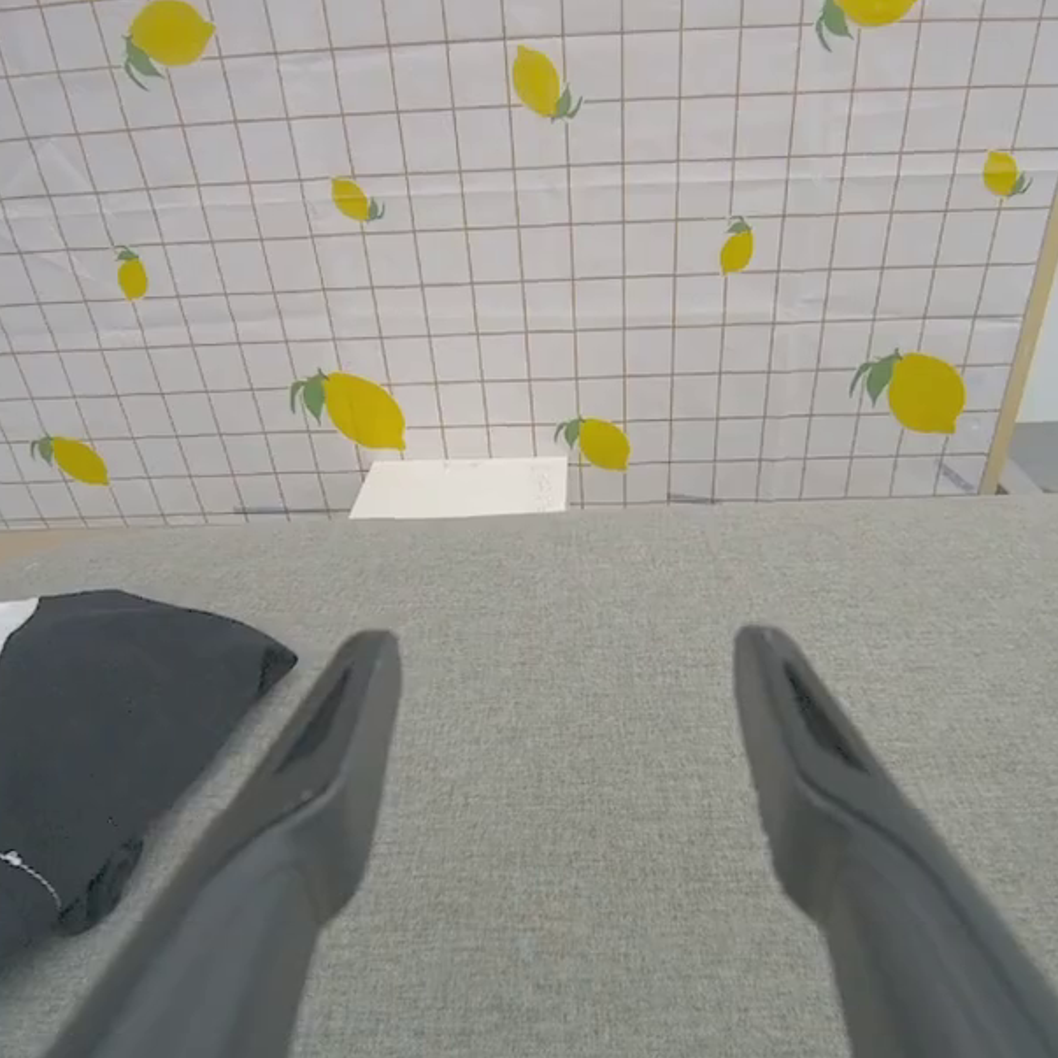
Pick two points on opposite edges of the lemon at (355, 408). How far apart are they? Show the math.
Actual size ≈ 11.9 cm
Edge pixels: (306, 379), (405, 437)
Size in the image = sqrt((405 - 306)^2 + (437 - 379)^2) = 115 px
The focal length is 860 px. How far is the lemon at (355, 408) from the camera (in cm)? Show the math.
Distance from the camera = focal length * actual size / size in the image = 860 * 11.9 / 115 = 89.0 cm
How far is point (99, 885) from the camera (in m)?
0.238
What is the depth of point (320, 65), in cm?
73.5
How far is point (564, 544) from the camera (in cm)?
39.9
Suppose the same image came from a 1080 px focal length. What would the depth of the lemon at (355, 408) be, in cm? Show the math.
Distance from the camera = focal length * actual size / size in the image = 1080 * 11.9 / 115 = 111.8 cm
